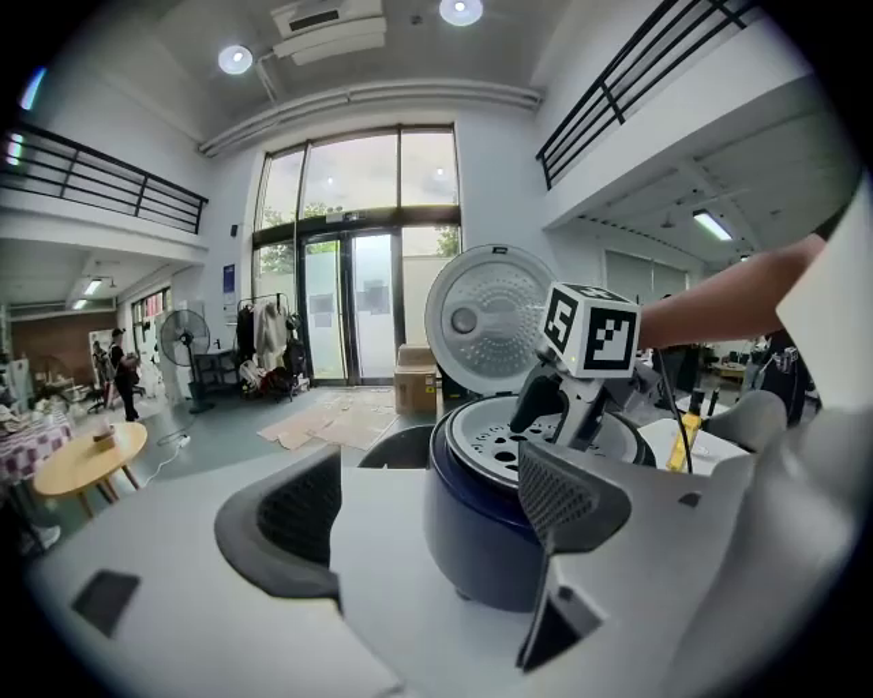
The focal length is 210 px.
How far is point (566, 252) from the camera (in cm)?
326.4
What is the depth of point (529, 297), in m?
0.377
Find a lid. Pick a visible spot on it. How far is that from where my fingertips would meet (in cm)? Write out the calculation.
Where the fingertips would meet: pixel (451, 440), depth ~ 11.0 cm
Lid: pixel (486, 299), depth ~ 37.1 cm
Forward = object depth - fingertip depth = 37.1 - 11.0 = 26.1 cm
Right of the fingertips ~ 8.3 cm
Down from the fingertips ~ -13.8 cm
Straight-line distance = sqrt(forward**2 + right**2 + down**2) = sqrt(26.1**2 + 8.3**2 + (-13.8)**2) = 30.7 cm
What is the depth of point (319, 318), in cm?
355.5
